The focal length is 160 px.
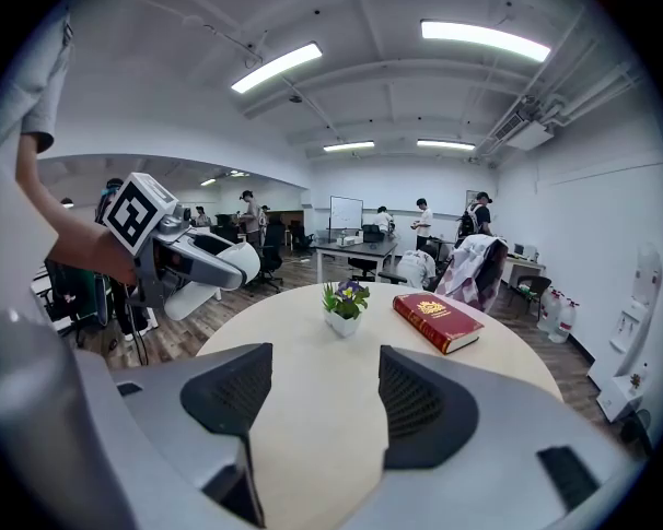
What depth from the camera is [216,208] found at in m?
4.924

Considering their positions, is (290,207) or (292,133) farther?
(290,207)

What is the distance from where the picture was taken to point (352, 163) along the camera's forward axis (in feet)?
15.709

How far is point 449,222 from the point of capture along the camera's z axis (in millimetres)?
4133

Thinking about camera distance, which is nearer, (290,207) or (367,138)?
(367,138)

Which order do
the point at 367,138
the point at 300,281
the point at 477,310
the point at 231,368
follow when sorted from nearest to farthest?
the point at 231,368, the point at 477,310, the point at 300,281, the point at 367,138

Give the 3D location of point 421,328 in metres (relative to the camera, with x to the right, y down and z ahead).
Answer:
(0.275, 0.192, 0.451)

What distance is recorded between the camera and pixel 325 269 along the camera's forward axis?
3.627 metres

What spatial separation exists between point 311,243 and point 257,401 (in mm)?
4949

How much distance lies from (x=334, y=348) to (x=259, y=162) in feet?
14.510

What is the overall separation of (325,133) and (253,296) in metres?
4.395

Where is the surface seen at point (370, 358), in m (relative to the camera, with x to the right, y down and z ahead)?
(0.096, 0.232, 0.371)

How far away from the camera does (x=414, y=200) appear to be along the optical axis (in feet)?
14.403

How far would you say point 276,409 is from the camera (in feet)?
0.771

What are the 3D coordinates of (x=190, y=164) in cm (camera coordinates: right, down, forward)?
(-270.0, -195.2, 230.5)

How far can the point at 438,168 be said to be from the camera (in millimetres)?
3882

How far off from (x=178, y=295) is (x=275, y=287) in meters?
2.519

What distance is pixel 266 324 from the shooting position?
49.7 centimetres

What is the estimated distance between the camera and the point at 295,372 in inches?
12.88

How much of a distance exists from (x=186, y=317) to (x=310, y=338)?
204.4 centimetres

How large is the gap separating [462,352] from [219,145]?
13.854 ft

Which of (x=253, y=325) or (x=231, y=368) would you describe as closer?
(x=231, y=368)

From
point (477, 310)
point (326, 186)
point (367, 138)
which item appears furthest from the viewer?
point (326, 186)
